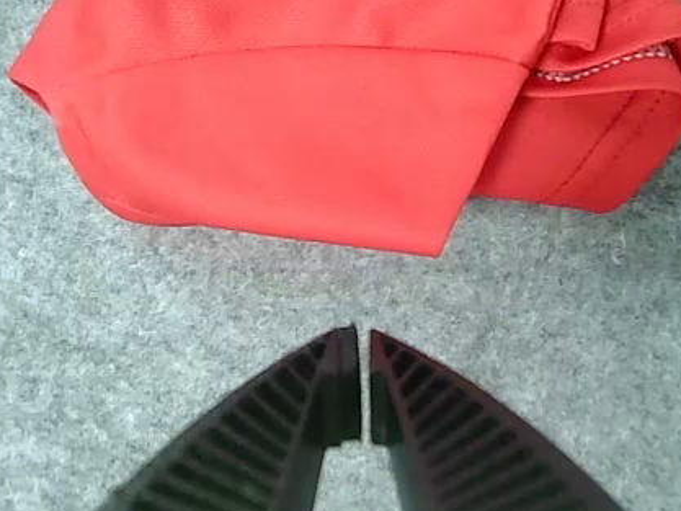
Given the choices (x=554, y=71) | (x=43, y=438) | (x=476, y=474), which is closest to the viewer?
(x=476, y=474)

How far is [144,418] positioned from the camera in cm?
24.6

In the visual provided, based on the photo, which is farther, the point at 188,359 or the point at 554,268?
the point at 188,359

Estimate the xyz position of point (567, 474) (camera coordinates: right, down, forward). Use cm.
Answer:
(2.8, 2.7, 8.9)

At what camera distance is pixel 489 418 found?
4.06 inches

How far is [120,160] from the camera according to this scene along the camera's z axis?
0.676 ft

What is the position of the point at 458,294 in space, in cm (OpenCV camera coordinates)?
(3.5, 1.2, 21.5)

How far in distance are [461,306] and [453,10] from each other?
0.275ft

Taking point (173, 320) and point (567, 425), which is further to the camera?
point (173, 320)

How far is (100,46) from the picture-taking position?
0.672 ft

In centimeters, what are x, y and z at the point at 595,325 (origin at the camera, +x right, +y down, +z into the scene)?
(7.2, 2.0, 20.6)

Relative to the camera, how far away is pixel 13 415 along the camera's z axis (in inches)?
10.13

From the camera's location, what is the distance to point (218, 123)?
0.652 feet

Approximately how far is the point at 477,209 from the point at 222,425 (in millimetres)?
123

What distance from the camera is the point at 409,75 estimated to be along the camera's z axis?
0.187 m

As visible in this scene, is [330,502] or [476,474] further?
[330,502]

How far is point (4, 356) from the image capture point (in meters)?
0.256

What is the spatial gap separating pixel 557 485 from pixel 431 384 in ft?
0.099

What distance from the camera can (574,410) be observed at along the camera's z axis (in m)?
0.210

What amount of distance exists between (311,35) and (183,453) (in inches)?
5.08

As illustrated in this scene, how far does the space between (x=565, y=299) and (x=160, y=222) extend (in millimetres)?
122

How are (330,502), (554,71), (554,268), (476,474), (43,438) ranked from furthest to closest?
(43,438) → (330,502) → (554,268) → (554,71) → (476,474)

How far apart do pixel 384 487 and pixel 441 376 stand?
12.2 centimetres
